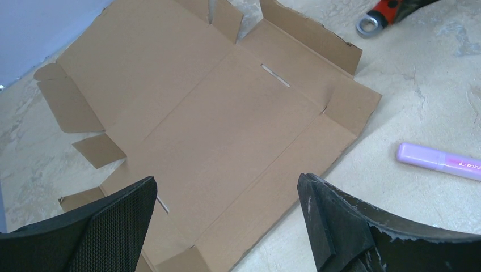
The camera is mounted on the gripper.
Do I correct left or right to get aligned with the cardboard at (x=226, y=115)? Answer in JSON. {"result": "left"}
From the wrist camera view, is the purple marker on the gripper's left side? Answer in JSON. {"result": false}
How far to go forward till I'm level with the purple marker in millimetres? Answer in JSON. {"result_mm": 84}
